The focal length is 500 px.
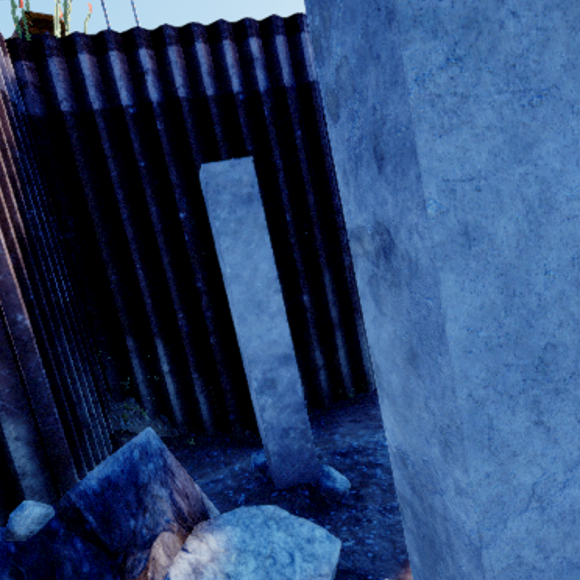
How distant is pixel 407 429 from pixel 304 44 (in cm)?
989

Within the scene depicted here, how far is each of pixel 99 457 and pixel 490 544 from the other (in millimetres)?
7014

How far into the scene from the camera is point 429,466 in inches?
62.2

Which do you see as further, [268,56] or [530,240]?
[268,56]

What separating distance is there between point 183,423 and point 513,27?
30.5ft

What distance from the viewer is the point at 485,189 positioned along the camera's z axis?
4.40 ft

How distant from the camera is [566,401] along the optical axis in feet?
4.62

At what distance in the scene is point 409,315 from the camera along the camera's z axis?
1.52m

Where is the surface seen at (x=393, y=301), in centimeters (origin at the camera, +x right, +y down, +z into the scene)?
(34, 5, 161)

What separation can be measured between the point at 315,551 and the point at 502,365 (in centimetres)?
349

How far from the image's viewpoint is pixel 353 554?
16.0 feet

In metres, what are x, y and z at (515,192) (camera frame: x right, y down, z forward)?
(0.61, -0.26, 1.36)

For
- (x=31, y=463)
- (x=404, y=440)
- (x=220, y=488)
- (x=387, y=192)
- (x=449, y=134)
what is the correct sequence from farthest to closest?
(x=220, y=488), (x=31, y=463), (x=404, y=440), (x=387, y=192), (x=449, y=134)

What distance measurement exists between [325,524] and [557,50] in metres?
5.43

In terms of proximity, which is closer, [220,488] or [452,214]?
[452,214]

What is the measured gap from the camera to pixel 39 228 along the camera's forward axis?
7.62 meters

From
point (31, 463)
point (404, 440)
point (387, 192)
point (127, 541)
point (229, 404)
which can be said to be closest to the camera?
point (387, 192)

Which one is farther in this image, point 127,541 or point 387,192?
point 127,541

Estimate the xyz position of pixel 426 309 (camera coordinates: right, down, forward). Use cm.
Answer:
(39, 6, 140)

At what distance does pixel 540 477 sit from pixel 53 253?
8084 millimetres

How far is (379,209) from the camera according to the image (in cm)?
158

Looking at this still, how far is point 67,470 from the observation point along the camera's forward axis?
225 inches

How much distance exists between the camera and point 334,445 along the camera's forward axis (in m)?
8.13
